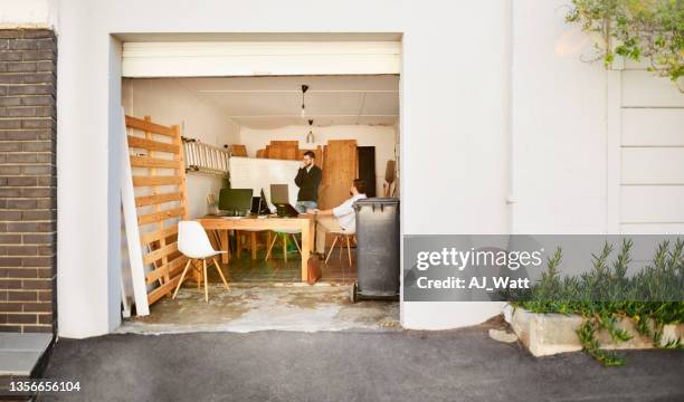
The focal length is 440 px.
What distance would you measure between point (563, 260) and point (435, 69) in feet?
6.89

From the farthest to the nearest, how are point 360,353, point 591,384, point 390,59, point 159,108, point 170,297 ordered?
point 159,108 > point 170,297 > point 390,59 > point 360,353 > point 591,384

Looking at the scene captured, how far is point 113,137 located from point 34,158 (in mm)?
629

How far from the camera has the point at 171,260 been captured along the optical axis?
5.73 m

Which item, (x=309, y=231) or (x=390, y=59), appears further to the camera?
(x=309, y=231)

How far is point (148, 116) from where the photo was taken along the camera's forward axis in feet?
17.8

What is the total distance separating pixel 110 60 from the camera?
3906 millimetres

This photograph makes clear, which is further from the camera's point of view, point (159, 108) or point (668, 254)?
point (159, 108)

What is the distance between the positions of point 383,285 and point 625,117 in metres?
2.83

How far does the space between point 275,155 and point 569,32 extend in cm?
748

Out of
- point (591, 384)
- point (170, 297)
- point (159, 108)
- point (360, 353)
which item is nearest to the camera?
point (591, 384)

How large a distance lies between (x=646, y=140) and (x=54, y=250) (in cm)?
533

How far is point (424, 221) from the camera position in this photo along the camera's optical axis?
4039 mm

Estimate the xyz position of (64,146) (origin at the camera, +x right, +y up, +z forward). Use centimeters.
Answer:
(-241, 47, 384)

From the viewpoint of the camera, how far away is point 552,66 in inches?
157

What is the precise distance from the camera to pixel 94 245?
12.9 feet

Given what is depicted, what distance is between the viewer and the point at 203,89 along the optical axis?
731cm

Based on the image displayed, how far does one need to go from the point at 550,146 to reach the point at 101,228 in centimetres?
410

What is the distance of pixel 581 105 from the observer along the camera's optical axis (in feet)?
13.1

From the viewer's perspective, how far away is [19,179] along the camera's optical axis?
12.2 feet

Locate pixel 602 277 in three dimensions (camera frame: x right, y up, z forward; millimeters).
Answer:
(2262, -664, 3828)

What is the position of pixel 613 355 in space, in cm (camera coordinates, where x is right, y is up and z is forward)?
(199, -113, 324)

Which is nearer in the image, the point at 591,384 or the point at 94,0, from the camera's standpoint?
the point at 591,384
